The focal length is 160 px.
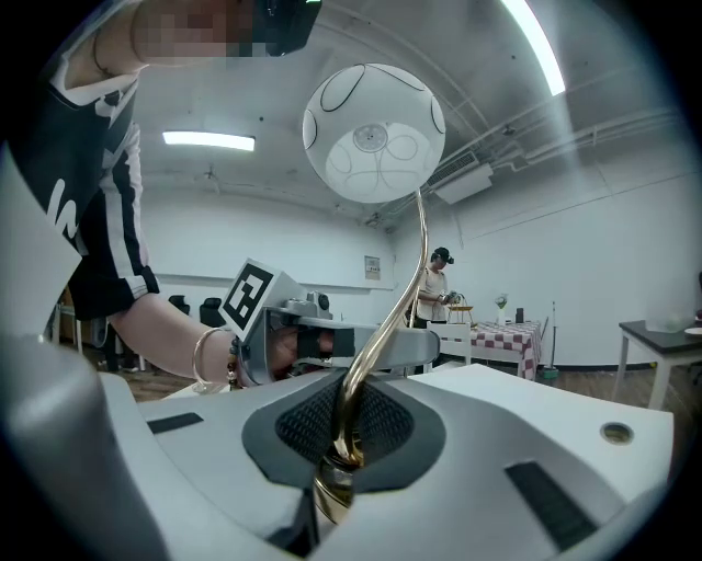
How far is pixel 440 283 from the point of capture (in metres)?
1.98

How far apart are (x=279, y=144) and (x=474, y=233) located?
353.9 centimetres

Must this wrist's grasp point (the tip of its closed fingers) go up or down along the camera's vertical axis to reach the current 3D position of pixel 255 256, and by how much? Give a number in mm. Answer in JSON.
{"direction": "up", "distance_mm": 562}

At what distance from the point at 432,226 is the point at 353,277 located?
2064mm

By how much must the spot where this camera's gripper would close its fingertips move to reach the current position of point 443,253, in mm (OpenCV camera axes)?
(1197, -460, 1844)

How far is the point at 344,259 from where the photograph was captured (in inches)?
141.82

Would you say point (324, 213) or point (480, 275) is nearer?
point (480, 275)

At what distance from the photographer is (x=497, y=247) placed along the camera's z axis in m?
2.15

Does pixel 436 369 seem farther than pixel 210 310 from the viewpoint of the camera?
No

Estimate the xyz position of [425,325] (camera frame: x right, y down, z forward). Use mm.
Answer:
(911, 500, 1911)

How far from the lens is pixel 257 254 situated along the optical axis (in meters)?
2.73

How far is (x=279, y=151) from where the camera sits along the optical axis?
2.06m

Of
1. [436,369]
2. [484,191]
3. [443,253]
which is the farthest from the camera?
[484,191]

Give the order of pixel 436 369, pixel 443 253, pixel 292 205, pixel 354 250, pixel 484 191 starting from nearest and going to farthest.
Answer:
pixel 436 369
pixel 443 253
pixel 484 191
pixel 292 205
pixel 354 250

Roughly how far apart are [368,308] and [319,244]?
1792 millimetres

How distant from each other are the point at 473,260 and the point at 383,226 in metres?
2.38

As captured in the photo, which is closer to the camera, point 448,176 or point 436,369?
point 436,369

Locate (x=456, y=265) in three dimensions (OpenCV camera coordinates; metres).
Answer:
(2.000, -0.371, 2.817)

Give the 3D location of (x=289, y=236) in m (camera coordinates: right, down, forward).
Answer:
(-1.196, -0.954, 3.034)

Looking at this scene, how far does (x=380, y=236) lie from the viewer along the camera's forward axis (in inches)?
163.90

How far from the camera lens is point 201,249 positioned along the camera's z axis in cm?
224.5

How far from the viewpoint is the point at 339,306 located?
11.390 ft

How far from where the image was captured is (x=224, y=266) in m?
2.44

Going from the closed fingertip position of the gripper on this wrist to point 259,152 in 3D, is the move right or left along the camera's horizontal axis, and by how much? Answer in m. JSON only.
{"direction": "left", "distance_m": 1.431}

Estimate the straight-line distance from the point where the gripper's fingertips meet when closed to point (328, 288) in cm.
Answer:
331.3

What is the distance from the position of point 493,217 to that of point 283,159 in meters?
3.60

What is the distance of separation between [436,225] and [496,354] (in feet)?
8.74
